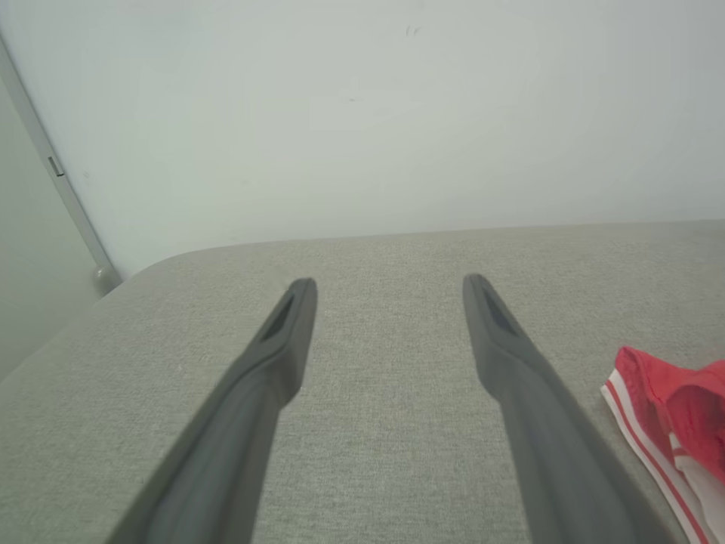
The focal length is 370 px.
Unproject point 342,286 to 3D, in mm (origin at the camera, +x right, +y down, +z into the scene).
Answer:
(-19, 15, 382)

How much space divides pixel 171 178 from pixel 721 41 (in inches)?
37.13

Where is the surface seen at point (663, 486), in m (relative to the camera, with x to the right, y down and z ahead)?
(0.156, 0.113, 0.172)

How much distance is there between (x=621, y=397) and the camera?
0.199 m

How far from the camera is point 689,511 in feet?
0.524

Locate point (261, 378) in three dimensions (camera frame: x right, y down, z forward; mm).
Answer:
(-20, 21, 76)

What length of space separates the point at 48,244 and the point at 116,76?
341 mm

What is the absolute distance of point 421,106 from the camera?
22.93 inches

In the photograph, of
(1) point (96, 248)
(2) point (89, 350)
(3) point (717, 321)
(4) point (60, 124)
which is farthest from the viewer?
(1) point (96, 248)

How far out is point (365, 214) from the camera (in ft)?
2.264

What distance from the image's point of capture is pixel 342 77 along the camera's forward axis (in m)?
0.584

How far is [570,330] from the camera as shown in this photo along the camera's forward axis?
273mm

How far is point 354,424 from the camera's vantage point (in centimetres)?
23.9

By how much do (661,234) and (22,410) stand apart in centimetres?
64.4

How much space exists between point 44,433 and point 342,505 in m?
0.231

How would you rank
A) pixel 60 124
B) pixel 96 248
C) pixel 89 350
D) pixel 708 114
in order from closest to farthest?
pixel 89 350
pixel 708 114
pixel 60 124
pixel 96 248

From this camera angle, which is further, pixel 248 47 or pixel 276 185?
pixel 276 185

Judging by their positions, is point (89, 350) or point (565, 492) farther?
point (89, 350)

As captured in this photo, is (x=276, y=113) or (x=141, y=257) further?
(x=141, y=257)

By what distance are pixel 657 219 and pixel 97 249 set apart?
3.637 ft

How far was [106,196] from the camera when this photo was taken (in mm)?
767

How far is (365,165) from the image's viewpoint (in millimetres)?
645

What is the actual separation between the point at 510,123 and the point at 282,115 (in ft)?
1.244
